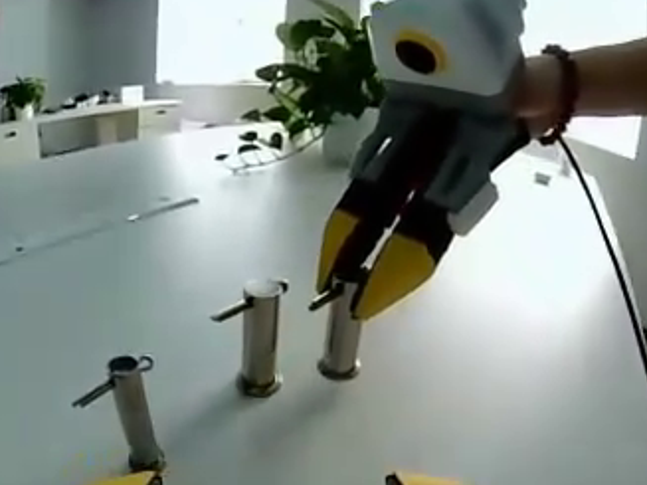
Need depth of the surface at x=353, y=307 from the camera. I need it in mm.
210 mm
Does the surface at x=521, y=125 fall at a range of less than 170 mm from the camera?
No
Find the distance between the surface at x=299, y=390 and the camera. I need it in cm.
23.6 cm
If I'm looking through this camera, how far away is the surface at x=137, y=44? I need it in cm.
410.2 cm
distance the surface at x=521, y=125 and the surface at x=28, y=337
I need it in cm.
35.1 cm
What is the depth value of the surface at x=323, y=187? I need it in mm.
682 mm
